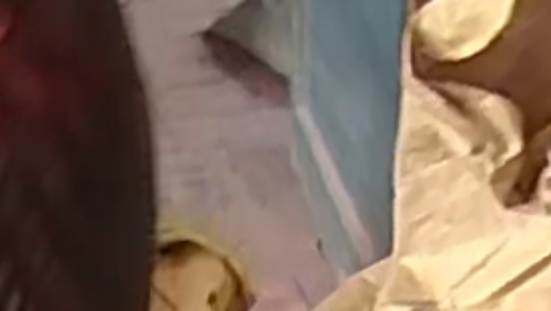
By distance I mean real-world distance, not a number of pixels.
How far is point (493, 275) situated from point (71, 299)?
2.659ft

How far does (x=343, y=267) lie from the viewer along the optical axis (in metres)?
1.748

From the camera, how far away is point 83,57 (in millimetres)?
302

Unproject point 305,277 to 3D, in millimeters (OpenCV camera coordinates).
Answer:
(37, 151, 1640)

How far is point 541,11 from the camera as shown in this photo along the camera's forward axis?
941 mm

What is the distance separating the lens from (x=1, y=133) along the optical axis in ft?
0.959

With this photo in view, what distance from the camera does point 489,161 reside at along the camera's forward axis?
99.4 centimetres

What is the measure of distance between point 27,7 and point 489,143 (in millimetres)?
732

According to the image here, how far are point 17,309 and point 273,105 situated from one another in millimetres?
1936

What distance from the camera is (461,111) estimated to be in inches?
40.15

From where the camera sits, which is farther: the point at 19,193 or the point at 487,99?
the point at 487,99

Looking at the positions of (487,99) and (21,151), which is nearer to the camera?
(21,151)

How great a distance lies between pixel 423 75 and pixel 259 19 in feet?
4.718

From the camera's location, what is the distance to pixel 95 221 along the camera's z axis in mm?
320

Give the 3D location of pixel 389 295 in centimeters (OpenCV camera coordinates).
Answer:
(9.4, 11.6, 109.6)

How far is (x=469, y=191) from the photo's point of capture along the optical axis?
111.8 centimetres

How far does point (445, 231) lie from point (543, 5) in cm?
27.0

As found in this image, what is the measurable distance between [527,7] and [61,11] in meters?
0.671

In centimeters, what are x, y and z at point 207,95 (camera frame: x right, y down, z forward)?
(-11.4, -10.0, 223.0)

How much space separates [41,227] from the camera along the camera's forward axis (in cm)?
30.6
